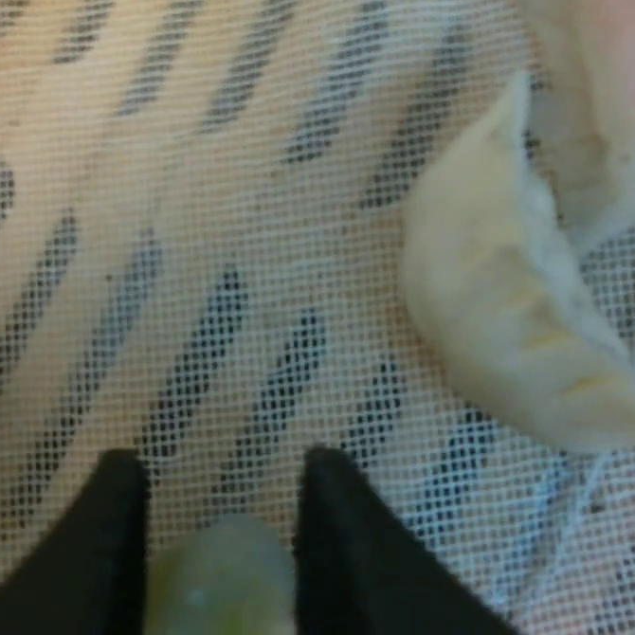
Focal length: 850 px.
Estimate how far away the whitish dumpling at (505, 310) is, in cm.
10.8
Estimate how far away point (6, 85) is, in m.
0.13
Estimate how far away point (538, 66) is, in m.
0.12
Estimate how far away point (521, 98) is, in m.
0.12
